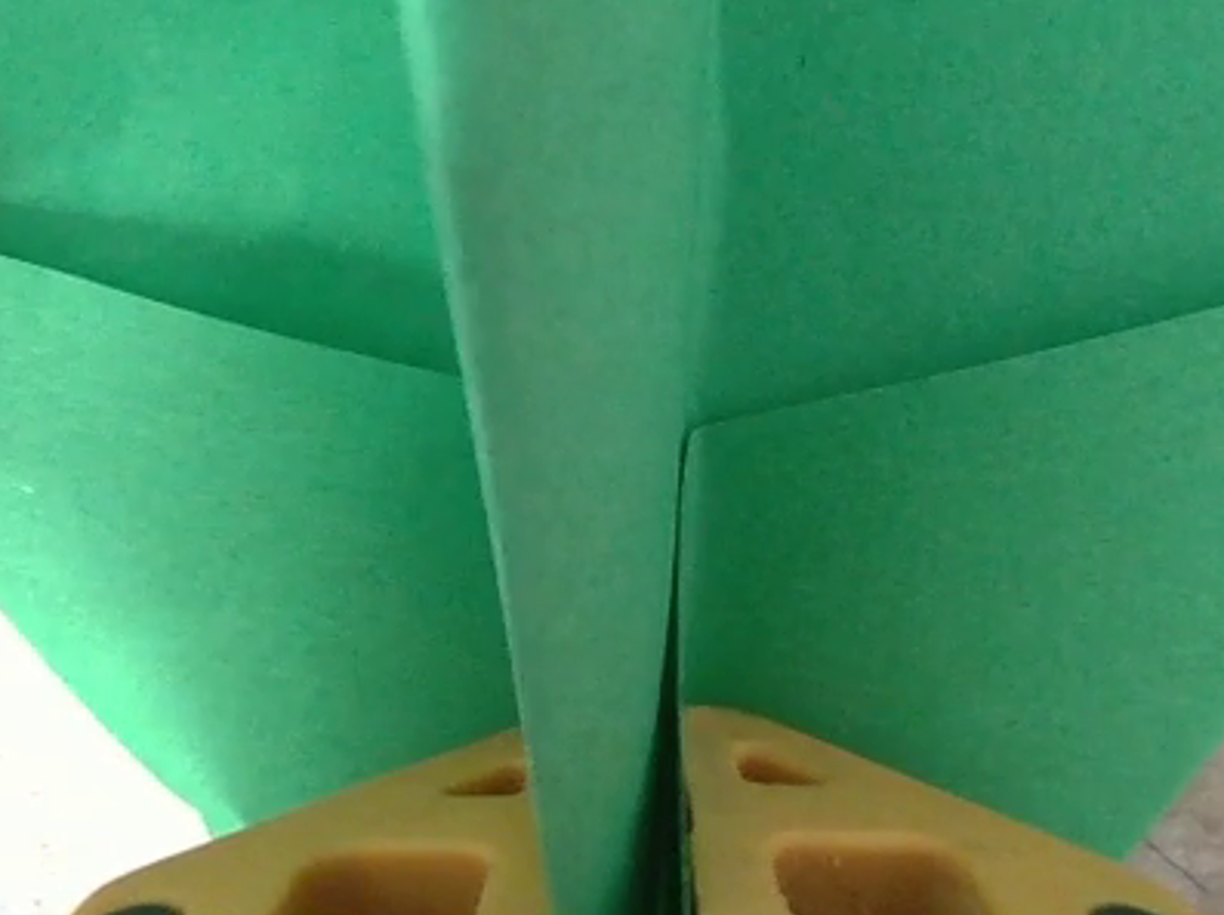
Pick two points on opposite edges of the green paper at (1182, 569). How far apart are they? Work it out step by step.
True size ≈ 2.7 cm
Opposite edges: (1125, 334), (1223, 732)
Size in the image = √((1223 - 1125)² + (732 - 334)²) = 410 px
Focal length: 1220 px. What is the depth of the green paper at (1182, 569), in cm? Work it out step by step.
Distance = focal length · true size / size in the image = 1220 · 2.7 / 410 = 8.0 cm
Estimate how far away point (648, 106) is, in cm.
7.1
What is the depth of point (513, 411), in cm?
6.2
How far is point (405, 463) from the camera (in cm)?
9.9
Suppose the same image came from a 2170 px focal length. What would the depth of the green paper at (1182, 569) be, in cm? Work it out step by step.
Distance = focal length · true size / size in the image = 2170 · 2.7 / 410 = 14.3 cm
